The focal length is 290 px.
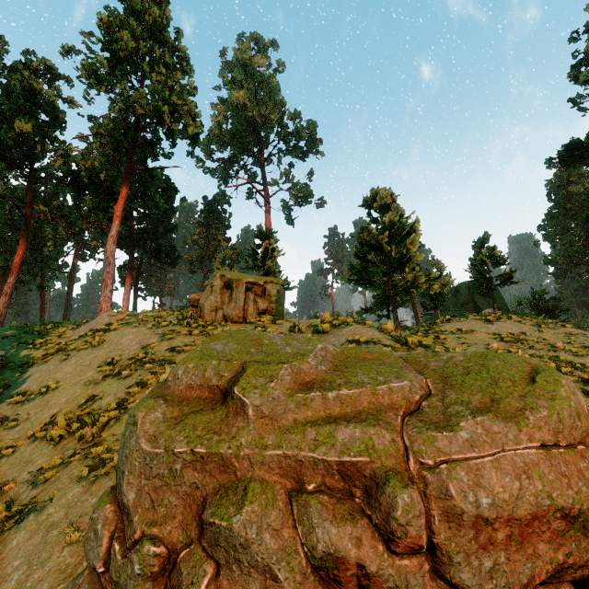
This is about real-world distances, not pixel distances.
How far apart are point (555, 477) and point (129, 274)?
1424 inches

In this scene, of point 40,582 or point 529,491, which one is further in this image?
point 40,582

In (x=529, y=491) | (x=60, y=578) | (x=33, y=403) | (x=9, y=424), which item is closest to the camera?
(x=529, y=491)

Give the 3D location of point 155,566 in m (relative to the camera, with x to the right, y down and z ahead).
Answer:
(-1.16, 2.28, 2.47)

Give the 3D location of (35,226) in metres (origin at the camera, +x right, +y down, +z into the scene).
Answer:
(-34.80, -9.09, 39.56)

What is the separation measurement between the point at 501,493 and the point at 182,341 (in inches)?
391

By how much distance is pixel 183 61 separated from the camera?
2650 centimetres

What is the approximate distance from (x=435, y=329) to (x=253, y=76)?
5625 cm

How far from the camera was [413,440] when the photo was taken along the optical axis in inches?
105

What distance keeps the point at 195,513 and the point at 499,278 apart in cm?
2443

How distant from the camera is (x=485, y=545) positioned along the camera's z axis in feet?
7.55

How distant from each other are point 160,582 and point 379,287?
20054mm

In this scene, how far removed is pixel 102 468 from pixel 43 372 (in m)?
6.82

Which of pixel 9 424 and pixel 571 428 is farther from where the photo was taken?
pixel 9 424

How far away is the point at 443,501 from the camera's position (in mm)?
2330

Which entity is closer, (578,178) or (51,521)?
(51,521)

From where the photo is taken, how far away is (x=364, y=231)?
65.4 ft

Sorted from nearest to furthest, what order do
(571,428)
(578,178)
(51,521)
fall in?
1. (571,428)
2. (51,521)
3. (578,178)

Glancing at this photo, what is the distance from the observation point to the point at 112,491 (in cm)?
305

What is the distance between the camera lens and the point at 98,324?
555 inches

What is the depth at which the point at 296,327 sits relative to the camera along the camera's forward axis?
37.1ft

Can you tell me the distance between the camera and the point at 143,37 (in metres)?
23.5

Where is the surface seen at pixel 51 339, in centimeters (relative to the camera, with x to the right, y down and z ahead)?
(-1158, 213, 1406)
